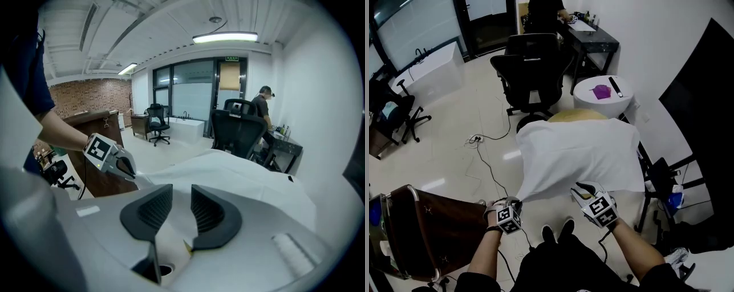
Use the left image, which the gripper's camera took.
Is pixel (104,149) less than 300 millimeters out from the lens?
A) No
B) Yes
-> B)
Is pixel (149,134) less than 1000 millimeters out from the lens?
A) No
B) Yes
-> A)
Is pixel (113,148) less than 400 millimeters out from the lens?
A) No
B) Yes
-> B)
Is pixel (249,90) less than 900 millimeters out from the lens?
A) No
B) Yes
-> A)
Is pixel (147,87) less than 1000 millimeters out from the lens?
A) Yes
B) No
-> B)
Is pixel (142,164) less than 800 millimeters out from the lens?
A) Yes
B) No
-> B)
